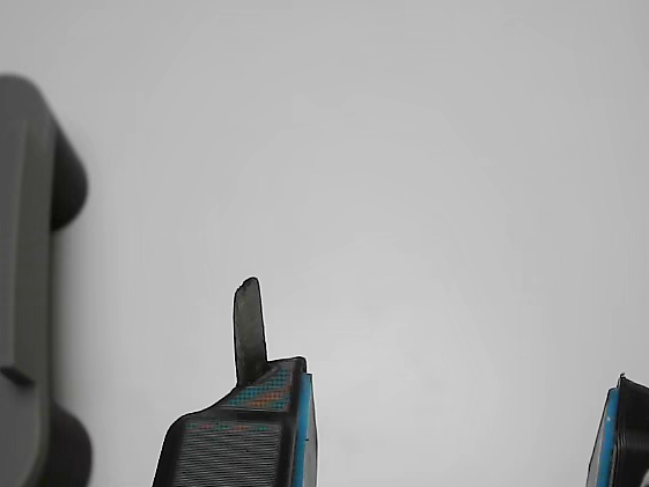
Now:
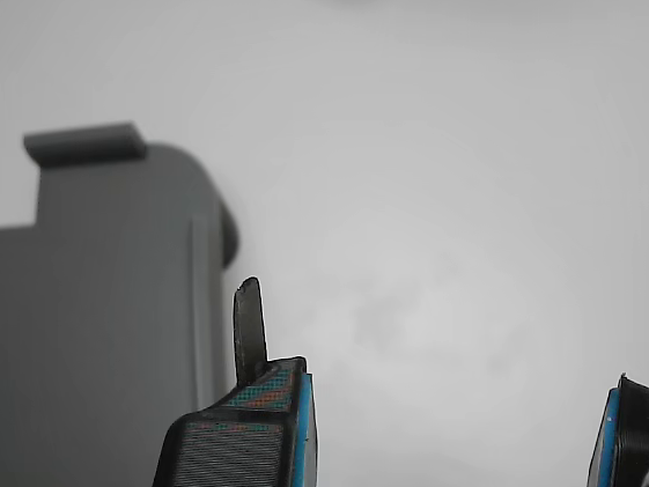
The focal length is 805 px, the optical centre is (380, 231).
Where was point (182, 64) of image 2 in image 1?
[54, 24]
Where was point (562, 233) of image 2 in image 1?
[452, 142]
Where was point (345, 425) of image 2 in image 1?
[209, 367]
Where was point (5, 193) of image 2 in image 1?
out of view
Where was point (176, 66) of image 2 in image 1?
[49, 27]
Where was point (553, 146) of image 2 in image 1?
[436, 58]
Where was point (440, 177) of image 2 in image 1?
[310, 98]
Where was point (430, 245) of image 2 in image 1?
[301, 166]
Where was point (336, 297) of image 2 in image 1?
[197, 228]
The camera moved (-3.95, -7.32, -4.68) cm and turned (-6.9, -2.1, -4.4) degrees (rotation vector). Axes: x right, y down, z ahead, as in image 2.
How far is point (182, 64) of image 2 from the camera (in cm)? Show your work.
In image 1: (54, 24)
Lens distortion: too large to triangulate
Depth: about 39.9 cm
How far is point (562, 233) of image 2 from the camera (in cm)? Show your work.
In image 1: (452, 142)
Lens distortion: small
Corrected for the turn = (452, 142) rotated by (6.9, 2.1, 4.4) degrees = (494, 49)
Disparity in y = 49 - 233 = -184 px
Pixels from centre = 49 - 231 = -182 px
Depth = (focal length * move down - pixels from centre * move ahead) / disparity = (805 * (-7.32) - (-182) * (-4.68)) / (-184) = (-5892.6 - 851.76) / (-184) = -6744.36 / (-184) = 36.7 cm
